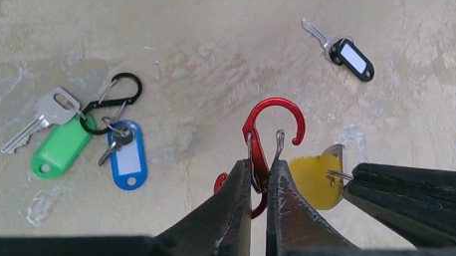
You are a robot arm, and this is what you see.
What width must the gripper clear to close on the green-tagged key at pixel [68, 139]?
~2.3 cm
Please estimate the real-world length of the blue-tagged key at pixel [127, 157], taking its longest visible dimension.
~4.8 cm
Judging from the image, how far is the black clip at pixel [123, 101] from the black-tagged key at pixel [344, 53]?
~18.8 cm
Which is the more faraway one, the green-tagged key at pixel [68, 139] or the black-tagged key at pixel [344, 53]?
The black-tagged key
